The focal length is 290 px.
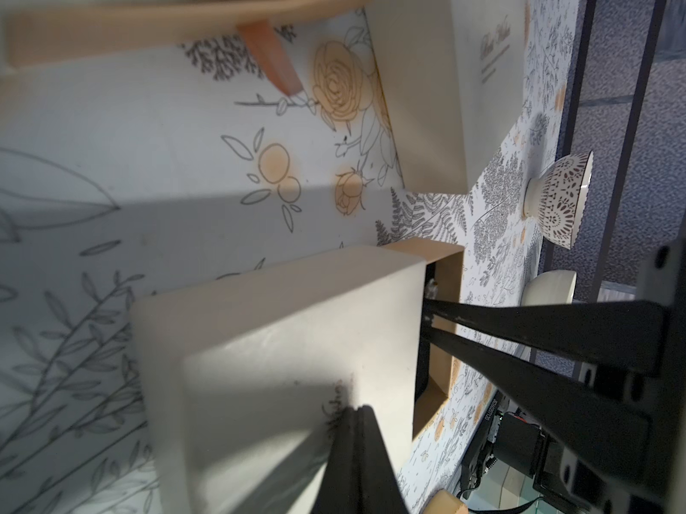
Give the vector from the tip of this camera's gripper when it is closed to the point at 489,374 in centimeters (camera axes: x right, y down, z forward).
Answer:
(5.5, -0.7, 1.7)

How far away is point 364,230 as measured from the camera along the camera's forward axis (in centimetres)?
14.1

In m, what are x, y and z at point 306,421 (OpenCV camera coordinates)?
(-0.010, 0.042, 0.080)

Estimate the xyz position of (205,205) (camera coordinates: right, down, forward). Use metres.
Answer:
(-0.040, -0.014, 0.085)

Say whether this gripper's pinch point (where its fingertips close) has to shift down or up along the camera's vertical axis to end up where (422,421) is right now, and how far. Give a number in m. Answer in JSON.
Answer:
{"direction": "down", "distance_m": 0.036}

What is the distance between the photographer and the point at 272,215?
10.2 centimetres

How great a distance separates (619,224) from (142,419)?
2.330 ft

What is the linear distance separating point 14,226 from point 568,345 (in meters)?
0.15

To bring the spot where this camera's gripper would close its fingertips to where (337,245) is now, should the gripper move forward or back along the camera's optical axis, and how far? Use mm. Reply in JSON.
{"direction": "forward", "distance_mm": 33}

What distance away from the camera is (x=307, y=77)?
0.10 meters

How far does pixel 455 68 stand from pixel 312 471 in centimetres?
13.9

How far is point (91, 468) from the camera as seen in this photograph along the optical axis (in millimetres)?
76

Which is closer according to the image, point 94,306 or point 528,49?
point 94,306

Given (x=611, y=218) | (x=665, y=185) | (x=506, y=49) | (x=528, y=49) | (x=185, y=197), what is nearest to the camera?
(x=185, y=197)

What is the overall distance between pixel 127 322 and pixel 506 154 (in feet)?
1.06

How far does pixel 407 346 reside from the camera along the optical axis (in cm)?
11.5

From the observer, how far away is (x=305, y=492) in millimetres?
85

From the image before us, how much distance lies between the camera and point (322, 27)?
10.3 centimetres

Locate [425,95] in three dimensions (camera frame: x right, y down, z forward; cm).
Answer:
(3.5, -6.4, 12.1)

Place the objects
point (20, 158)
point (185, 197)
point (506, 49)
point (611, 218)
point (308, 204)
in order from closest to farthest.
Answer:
point (20, 158)
point (185, 197)
point (308, 204)
point (506, 49)
point (611, 218)

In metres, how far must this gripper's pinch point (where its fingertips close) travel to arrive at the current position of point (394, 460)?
0.05

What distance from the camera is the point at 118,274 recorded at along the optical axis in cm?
7.3

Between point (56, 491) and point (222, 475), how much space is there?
4.5cm

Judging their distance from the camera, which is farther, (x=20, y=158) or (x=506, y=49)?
(x=506, y=49)

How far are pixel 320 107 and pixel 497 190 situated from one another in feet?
0.79

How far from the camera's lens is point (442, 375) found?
0.17 metres

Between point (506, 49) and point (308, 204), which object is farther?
point (506, 49)
